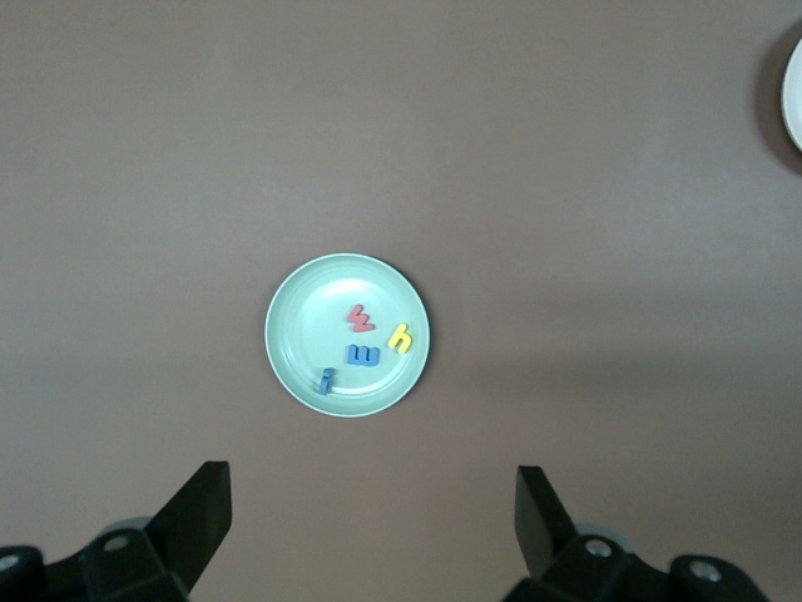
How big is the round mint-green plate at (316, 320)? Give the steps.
True span ≈ 19.9 cm
Edge pixels: (347, 253), (347, 417)
Apparent span = 417 - 253 = 164 px
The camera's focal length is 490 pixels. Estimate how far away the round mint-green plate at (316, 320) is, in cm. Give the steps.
Distance from the camera = focal length × true span / apparent span = 490 × 19.9 / 164 = 59.5 cm
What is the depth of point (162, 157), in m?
0.599
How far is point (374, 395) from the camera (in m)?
0.603
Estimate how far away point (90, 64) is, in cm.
59.3
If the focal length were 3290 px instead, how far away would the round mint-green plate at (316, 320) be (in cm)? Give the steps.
Distance from the camera = focal length × true span / apparent span = 3290 × 19.9 / 164 = 399.2 cm
